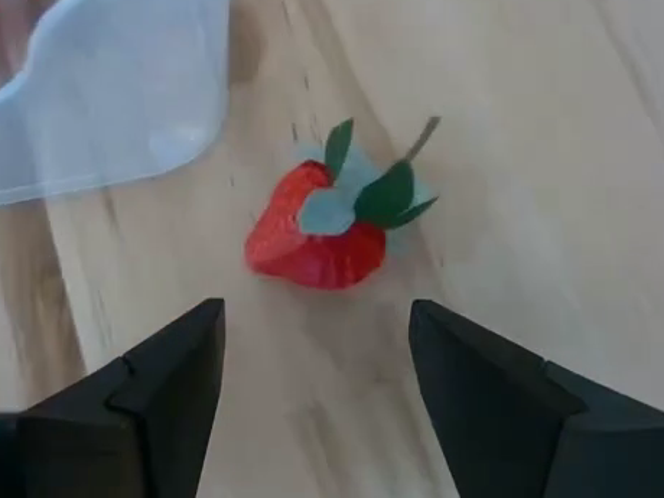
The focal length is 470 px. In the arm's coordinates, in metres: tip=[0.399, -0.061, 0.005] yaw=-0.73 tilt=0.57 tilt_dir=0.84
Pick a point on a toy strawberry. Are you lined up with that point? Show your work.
Toy strawberry: pixel (318, 237)
Where the gripper would land: (325, 325)
Error right in the picture ≈ -0.003 m
Error up in the picture ≈ 0.016 m
Picture right, in the arm's axes = (cos(yaw), sin(yaw)) = (cos(-0.73), sin(-0.73)) = (0.745, -0.667)
Picture up, in the arm's axes = (-sin(yaw), cos(yaw)) = (0.667, 0.745)
Move = error right × picture right + error up × picture up = -0.003 × (0.745, -0.667) + 0.016 × (0.667, 0.745) = (0.008, 0.014) m
Target = tip + move = (0.399, -0.061) + (0.008, 0.014) = (0.407, -0.047) m
Length of the move = √(0.008² + 0.014²) = 0.016 m
Lined up (within 0.02 m)? 0.016 < 0.02, so yes
